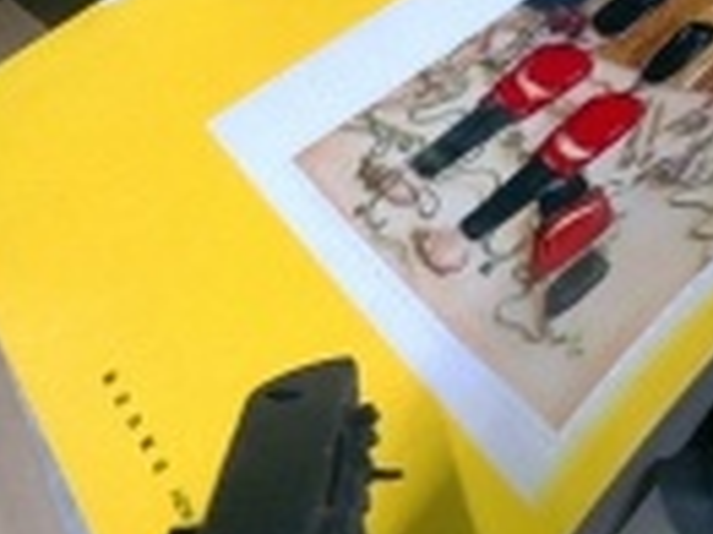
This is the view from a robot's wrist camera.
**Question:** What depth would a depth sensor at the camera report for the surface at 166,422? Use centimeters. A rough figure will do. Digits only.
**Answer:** 14

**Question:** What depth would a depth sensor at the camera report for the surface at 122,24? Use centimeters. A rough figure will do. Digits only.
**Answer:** 19

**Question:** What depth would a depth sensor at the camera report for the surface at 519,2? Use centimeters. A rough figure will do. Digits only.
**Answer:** 16

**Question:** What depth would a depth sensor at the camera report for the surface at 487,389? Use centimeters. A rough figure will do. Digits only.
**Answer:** 12

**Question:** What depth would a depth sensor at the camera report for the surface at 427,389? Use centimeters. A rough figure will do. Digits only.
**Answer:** 13

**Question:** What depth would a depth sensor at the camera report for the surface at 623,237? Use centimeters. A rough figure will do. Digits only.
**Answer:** 13

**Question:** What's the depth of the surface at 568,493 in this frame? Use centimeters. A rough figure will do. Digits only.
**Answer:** 9

